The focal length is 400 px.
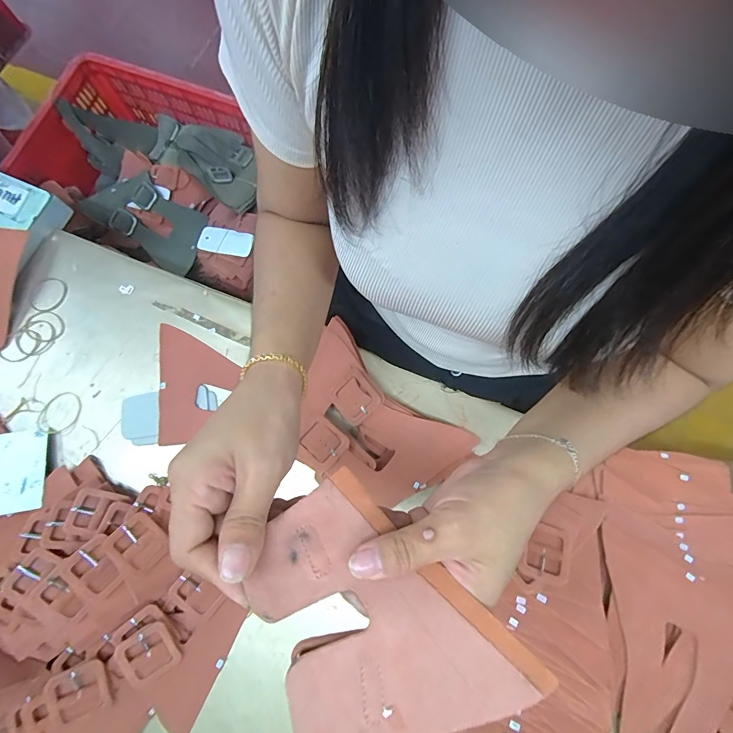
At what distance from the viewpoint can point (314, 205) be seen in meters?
0.34

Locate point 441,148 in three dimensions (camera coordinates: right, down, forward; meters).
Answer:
(0.037, -0.108, 0.198)

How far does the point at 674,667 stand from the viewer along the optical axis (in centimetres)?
38.8

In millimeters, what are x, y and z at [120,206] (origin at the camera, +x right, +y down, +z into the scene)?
(-461, -301, 752)

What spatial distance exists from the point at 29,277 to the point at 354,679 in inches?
23.31

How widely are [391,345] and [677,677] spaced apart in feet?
1.41

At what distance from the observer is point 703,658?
0.39 meters

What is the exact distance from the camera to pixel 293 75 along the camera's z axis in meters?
0.21

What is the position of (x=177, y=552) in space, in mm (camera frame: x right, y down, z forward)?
(-92, 90, 194)

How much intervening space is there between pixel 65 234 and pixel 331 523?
55.9cm

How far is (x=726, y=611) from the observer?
0.39 meters

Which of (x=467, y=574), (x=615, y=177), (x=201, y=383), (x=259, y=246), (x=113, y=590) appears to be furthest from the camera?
(x=201, y=383)

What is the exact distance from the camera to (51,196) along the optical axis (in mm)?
524

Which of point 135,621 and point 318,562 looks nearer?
point 318,562

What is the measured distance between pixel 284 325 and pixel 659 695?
499 mm

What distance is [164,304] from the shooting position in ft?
1.67

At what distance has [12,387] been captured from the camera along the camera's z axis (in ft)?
1.58

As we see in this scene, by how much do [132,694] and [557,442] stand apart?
0.46m

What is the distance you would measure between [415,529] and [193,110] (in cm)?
96.2

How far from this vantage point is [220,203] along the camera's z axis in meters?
0.79

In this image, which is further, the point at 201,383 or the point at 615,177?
the point at 201,383

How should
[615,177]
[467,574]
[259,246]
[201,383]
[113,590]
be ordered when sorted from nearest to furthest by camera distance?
[615,177] < [467,574] < [259,246] < [113,590] < [201,383]

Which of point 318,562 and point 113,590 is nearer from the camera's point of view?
point 318,562
